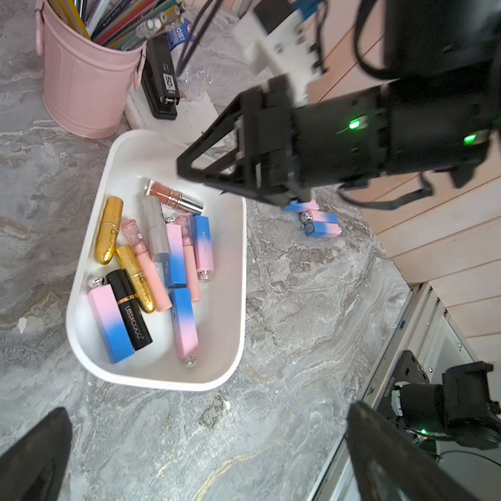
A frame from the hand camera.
<question>Along the viewing direction, how far away is the white storage box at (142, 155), in centimeters?</question>
<answer>roughly 32.3 cm</answer>
<question>Which way and how far, horizontally and vertically, to line the fingers up with the white storage box, in centimeters?</question>
<answer>7.6 cm to the left, 3.9 cm up</answer>
